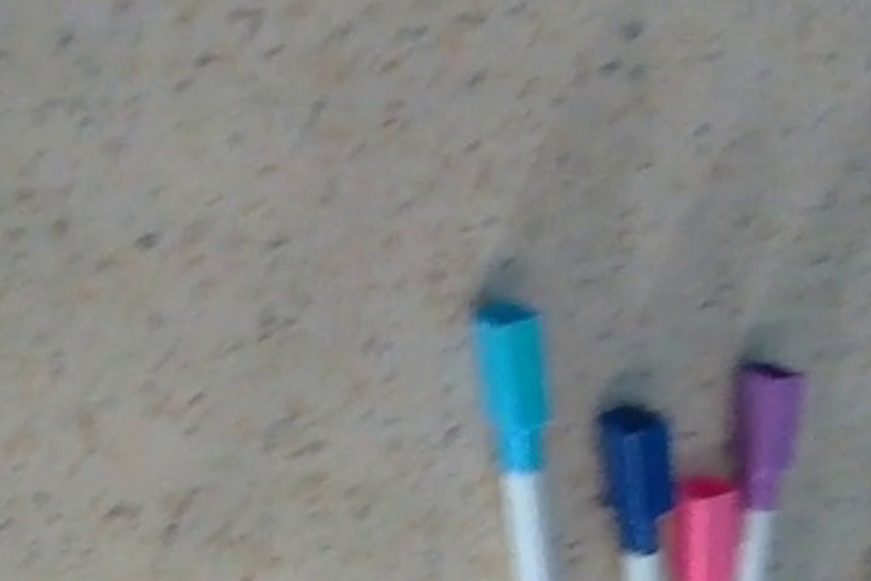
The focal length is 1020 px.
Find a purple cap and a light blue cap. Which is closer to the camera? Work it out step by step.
Purple cap: at (767, 389), depth ~ 23.5 cm
Light blue cap: at (507, 329), depth ~ 20.2 cm
Comparison: 20.2 < 23.5
Closer to the camera: light blue cap
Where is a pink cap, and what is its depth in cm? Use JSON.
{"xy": [710, 501], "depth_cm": 23.6}
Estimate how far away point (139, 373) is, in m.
0.187
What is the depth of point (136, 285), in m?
0.183
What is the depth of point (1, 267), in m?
0.174
